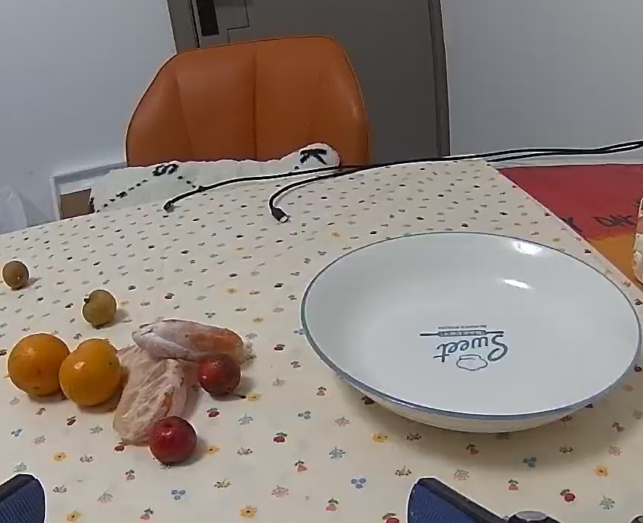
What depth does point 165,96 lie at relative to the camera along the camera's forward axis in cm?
108.2

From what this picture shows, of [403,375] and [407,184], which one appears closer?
[403,375]

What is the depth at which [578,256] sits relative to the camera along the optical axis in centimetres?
45.7

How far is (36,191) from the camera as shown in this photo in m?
1.804

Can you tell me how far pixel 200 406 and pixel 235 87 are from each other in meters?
0.886

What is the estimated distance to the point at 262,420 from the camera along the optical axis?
31.0cm

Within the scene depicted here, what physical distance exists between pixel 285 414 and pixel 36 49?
1781mm

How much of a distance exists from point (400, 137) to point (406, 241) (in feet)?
5.438

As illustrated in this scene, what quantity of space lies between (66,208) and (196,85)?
3.071 ft

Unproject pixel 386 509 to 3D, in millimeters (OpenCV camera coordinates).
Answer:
(33, 113, 247)

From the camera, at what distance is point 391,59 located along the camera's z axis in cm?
188.9

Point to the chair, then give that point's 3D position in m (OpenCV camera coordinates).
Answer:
[244, 101], at (-0.143, -0.321, 1.097)

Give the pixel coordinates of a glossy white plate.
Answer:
(366, 367)

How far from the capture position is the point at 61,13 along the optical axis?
1.600 metres

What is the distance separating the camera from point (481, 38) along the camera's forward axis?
161.1 cm

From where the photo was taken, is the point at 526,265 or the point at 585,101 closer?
the point at 526,265

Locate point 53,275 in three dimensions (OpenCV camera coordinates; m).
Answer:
(-0.263, 0.009, 0.520)

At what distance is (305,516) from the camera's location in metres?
0.246
